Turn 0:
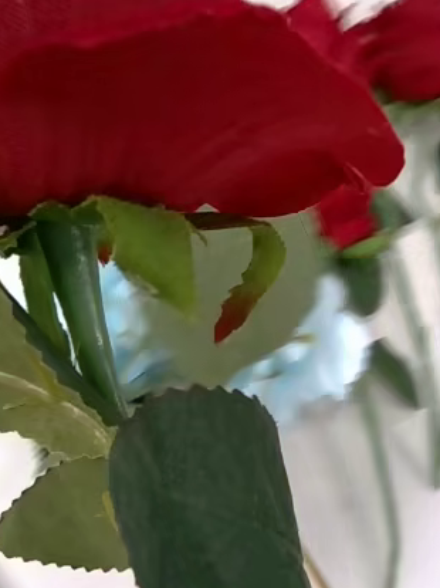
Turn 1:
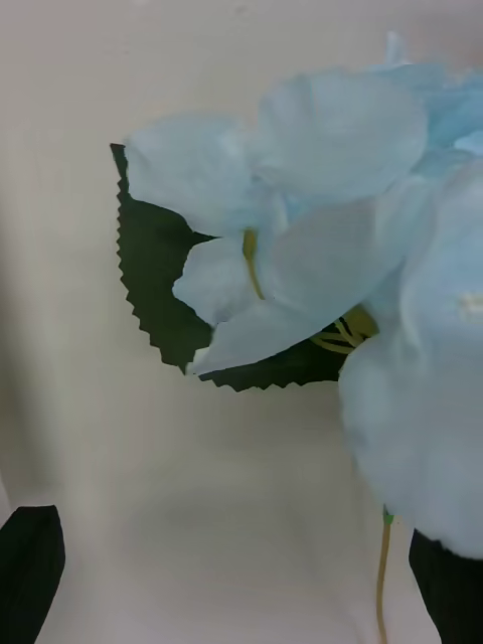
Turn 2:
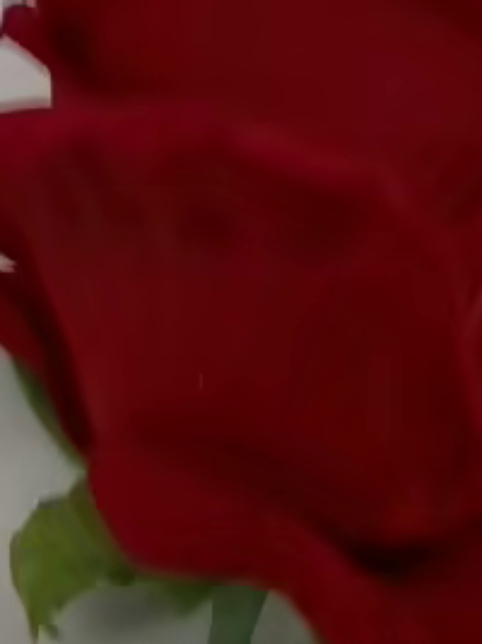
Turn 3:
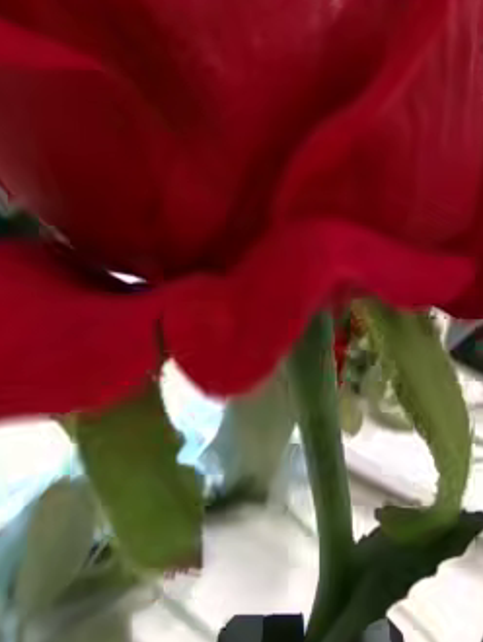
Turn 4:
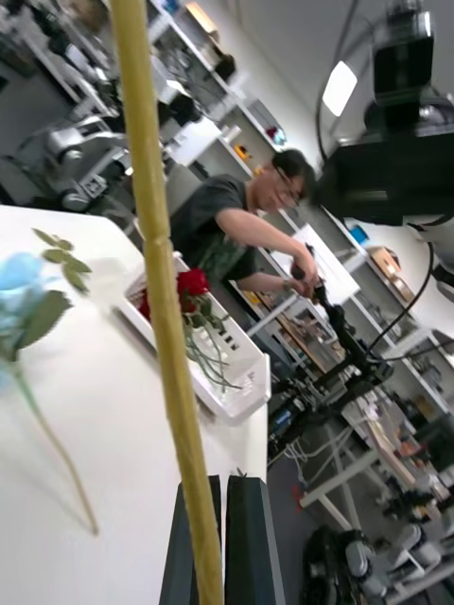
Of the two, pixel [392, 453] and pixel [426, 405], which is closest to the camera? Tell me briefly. Pixel [392, 453], it seems.
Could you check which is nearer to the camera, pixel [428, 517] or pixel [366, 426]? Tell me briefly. Pixel [428, 517], I think.
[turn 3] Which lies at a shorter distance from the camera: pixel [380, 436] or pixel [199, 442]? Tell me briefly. The closer one is pixel [199, 442].
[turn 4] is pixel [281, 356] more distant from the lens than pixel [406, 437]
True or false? True.
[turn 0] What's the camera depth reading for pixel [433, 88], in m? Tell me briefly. Pixel [433, 88] sits about 0.329 metres away.
